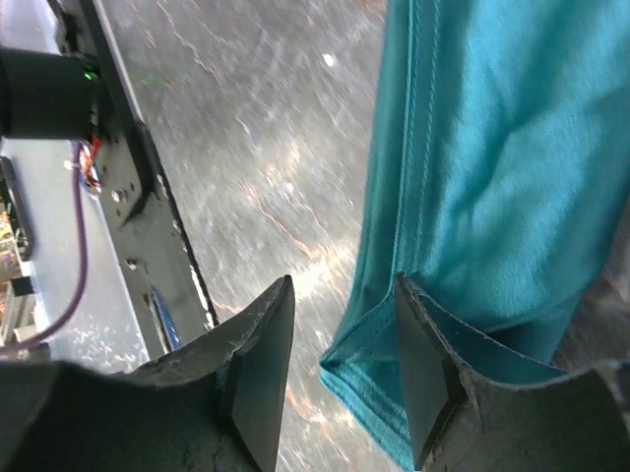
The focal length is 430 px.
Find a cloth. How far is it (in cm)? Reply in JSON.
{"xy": [529, 83], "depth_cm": 10.9}
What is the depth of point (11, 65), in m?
0.278
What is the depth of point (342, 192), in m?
0.176
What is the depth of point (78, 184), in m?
0.399
